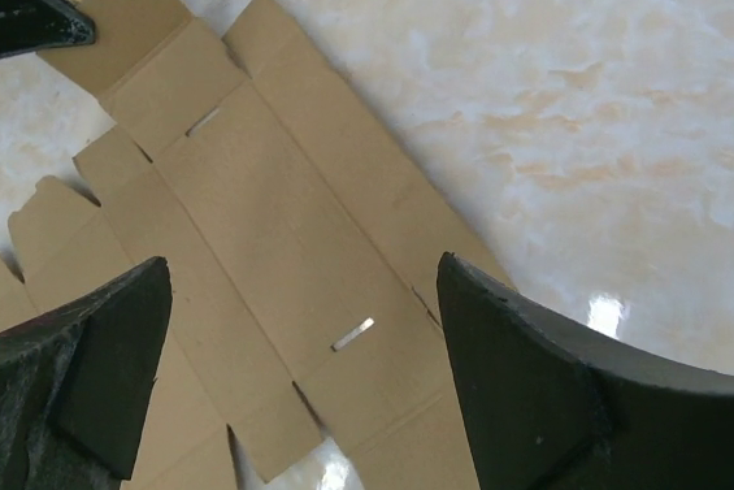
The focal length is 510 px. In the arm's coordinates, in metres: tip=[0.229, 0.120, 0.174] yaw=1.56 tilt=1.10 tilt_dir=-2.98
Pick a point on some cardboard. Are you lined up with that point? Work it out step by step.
Cardboard: pixel (247, 168)
Where the gripper would land if lowered vertically: (394, 285)
Error right in the picture ~ -0.095 m
Error up in the picture ~ 0.077 m
Picture right, in the arm's axes = (cos(yaw), sin(yaw)) = (cos(1.56), sin(1.56)) = (0.011, 1.000)
Picture up, in the arm's axes = (-sin(yaw), cos(yaw)) = (-1.000, 0.011)
Move = error right * picture right + error up * picture up = -0.095 * (0.011, 1.000) + 0.077 * (-1.000, 0.011) = (-0.078, -0.094) m
New position = tip + move = (0.229, 0.120) + (-0.078, -0.094) = (0.151, 0.026) m
Length of the move = sqrt((-0.078)**2 + (-0.094)**2) = 0.122 m
Lined up (within 0.02 m)? 0.122 >= 0.02, so no
